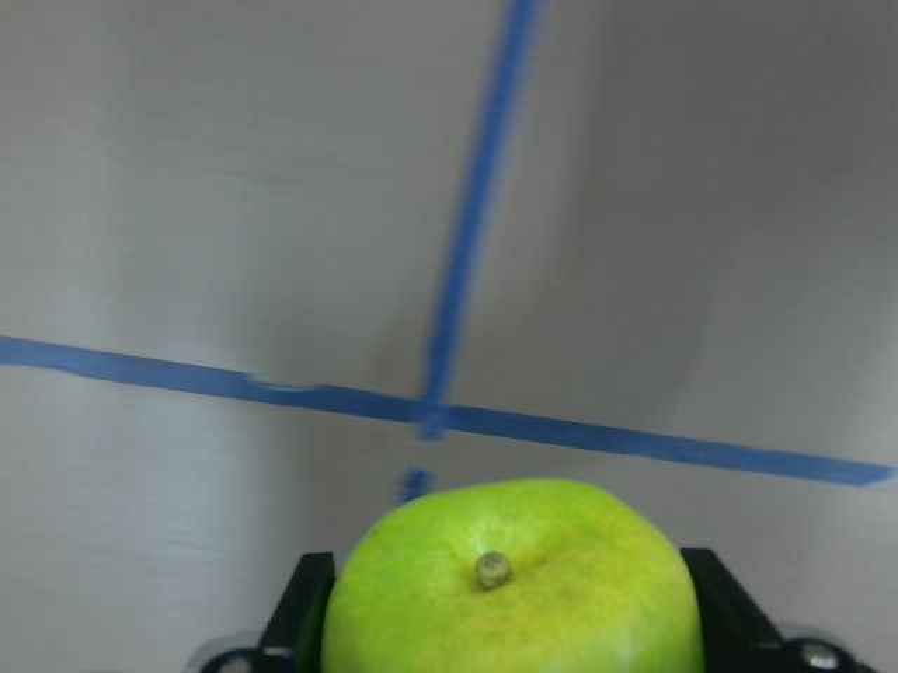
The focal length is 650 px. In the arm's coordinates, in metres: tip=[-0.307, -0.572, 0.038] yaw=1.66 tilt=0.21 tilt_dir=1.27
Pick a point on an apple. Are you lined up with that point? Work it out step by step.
Apple: pixel (512, 595)
Spot straight below the gripper: (460, 487)
Error right in the image: about -0.007 m, ignoring height (the point only appears right of the landing spot because of the viewpoint)
Error up in the image: about 0.016 m, ignoring height (the point only appears below the landing spot because of the viewpoint)
Image right, in the arm's axes = (cos(yaw), sin(yaw)) = (cos(1.66), sin(1.66)) = (-0.089, 0.996)
Image up, in the arm's axes = (-sin(yaw), cos(yaw)) = (-0.996, -0.089)
Move = error right * image right + error up * image up = -0.007 * (-0.089, 0.996) + 0.016 * (-0.996, -0.089) = (-0.015, -0.008) m
Target = tip + move = (-0.307, -0.572) + (-0.015, -0.008) = (-0.322, -0.580) m
Distance to move = sqrt((-0.015)^2 + (-0.008)^2) = 0.017 m
Lined up (within 0.02 m)? 0.017 < 0.02, so yes
